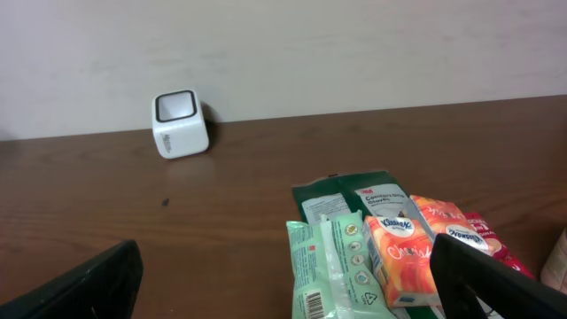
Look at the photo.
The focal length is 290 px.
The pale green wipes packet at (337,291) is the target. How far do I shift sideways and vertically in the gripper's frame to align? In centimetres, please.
Right: 4.6 centimetres; down: 12.5 centimetres
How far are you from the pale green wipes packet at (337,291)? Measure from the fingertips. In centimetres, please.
16.5 centimetres
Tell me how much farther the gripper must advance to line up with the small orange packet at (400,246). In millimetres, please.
119 millimetres
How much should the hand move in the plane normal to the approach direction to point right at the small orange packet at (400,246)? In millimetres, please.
Right: 101 millimetres; down: 98 millimetres
